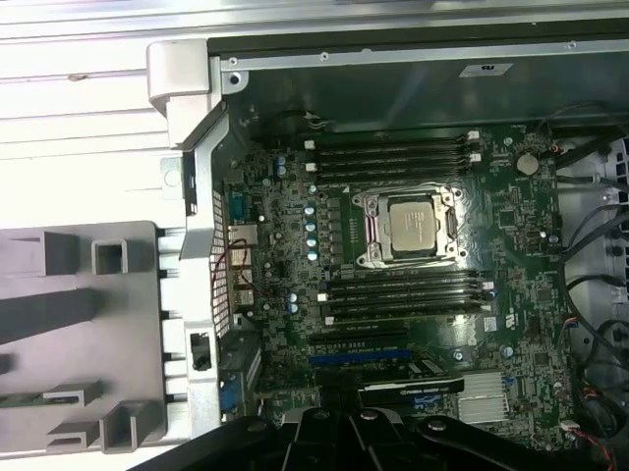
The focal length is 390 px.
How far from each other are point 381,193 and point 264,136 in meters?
0.119

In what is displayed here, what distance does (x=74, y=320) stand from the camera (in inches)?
13.27

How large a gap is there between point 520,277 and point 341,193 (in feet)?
0.602

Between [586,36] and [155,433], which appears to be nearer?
[586,36]

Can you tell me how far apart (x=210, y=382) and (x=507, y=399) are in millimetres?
288

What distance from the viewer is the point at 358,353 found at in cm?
35.3

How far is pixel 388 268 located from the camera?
356 mm

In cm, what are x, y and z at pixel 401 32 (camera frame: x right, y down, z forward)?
(4.8, -11.4, 21.1)

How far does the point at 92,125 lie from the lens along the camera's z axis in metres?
0.377

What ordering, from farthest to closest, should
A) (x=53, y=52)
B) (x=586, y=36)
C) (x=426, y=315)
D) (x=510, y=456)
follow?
(x=53, y=52) → (x=426, y=315) → (x=586, y=36) → (x=510, y=456)

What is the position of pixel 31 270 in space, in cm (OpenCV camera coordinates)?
(-26.4, 2.7, 36.2)

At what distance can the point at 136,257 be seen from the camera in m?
0.348

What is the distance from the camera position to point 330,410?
119mm

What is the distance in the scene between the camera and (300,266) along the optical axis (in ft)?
1.169

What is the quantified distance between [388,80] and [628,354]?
33.2 cm

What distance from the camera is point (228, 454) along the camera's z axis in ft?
0.309

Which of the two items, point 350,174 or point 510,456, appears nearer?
point 510,456

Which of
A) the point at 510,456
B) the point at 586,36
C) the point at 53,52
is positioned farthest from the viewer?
the point at 53,52

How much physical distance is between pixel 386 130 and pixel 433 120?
0.042 m

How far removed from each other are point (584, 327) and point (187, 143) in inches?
14.93

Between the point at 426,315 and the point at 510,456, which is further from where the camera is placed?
the point at 426,315

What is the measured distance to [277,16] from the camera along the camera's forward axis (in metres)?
0.384

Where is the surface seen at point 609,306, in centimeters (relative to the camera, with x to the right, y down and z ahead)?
(28.2, 6.2, 36.5)
